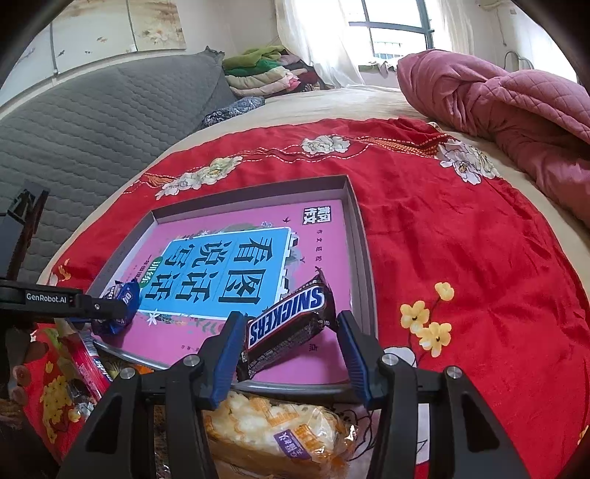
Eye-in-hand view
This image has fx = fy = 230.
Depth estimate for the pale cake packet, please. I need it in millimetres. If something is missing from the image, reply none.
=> 75
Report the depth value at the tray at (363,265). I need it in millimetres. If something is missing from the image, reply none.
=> 155
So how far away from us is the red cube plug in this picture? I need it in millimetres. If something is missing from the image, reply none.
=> none
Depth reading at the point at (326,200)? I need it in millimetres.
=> 266
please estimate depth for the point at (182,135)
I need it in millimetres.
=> 941
